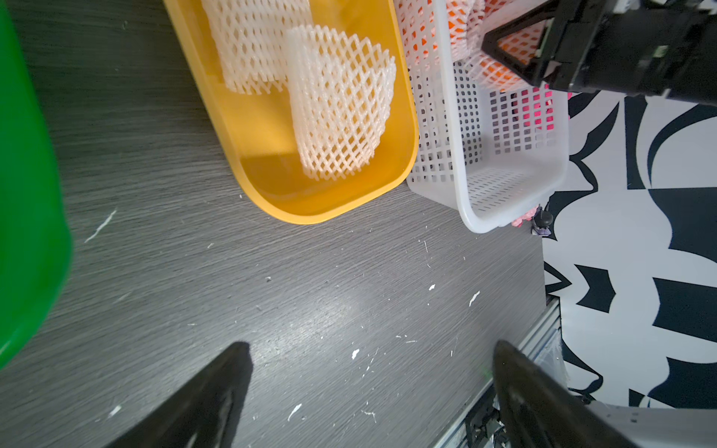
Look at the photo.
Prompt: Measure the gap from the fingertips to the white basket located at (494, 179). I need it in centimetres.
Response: About 32.3 centimetres

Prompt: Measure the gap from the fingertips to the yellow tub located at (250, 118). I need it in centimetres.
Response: About 19.1 centimetres

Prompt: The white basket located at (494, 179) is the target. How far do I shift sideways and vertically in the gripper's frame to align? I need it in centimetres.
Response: 17.9 centimetres right, 2.7 centimetres down

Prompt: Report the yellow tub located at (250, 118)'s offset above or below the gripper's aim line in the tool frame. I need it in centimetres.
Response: 6.2 centimetres up

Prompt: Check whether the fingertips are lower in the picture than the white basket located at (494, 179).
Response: Yes

